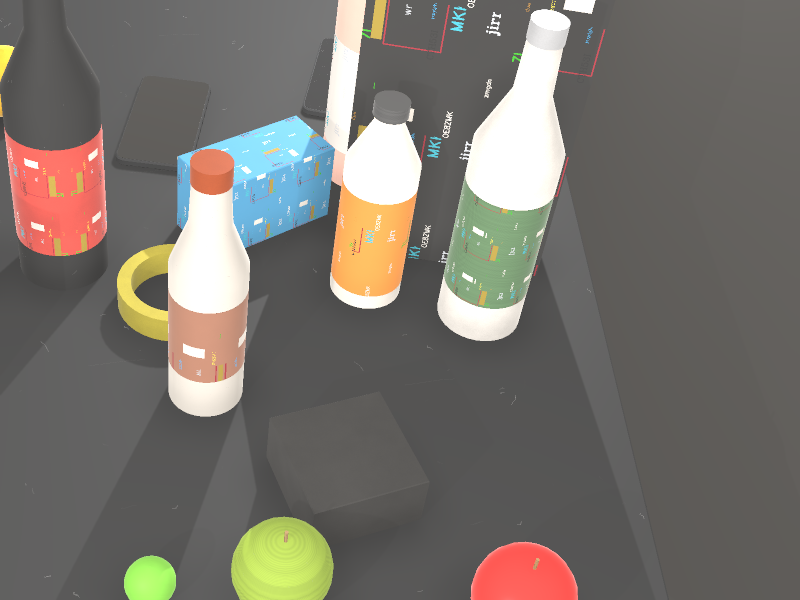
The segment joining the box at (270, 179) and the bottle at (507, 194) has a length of 23.9 centimeters.
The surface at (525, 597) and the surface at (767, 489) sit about 52.0 centimeters from each other.
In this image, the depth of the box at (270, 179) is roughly 104.5 centimeters.
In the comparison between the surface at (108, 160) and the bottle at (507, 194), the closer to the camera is the bottle at (507, 194).
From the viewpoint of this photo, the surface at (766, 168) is 125.2 centimeters away.
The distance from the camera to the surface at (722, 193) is 136.8 centimeters.
